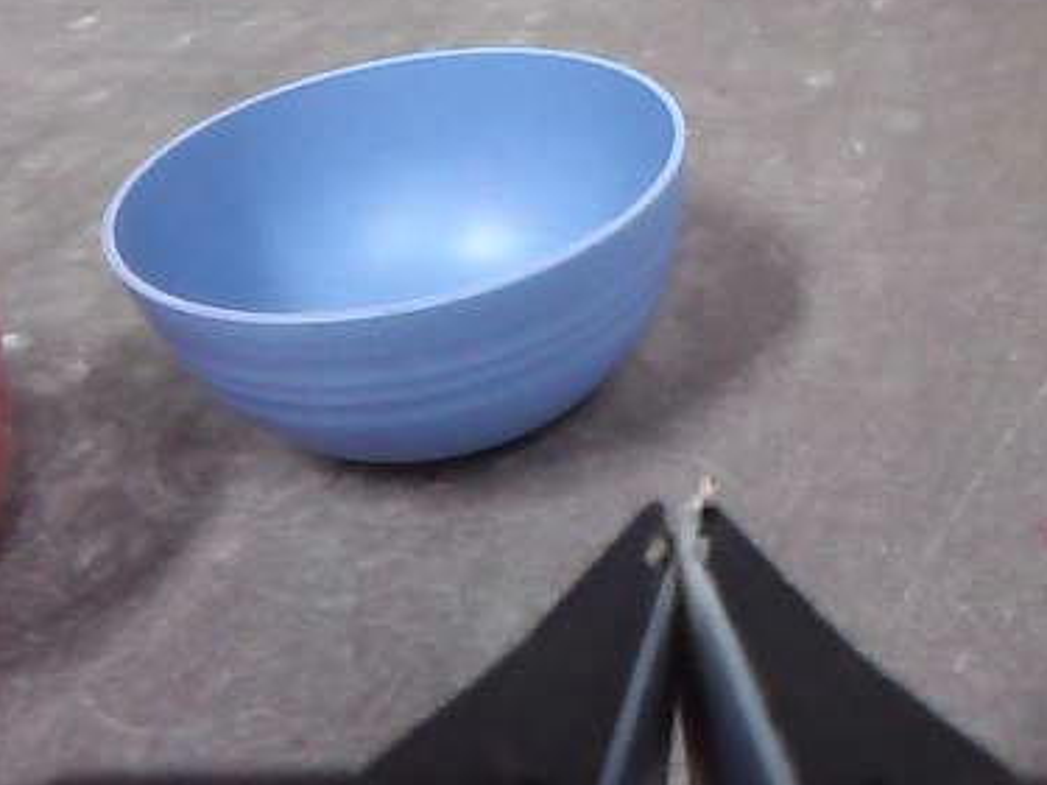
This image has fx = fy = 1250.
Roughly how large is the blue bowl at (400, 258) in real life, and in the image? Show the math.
Actual span ≈ 12.4 cm
Opposite edges: (145, 312), (679, 205)
Span in pixels = √((679 - 145)² + (312 - 205)²) = 545 px
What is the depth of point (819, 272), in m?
0.394
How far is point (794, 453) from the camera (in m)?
0.324
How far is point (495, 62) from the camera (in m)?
0.380
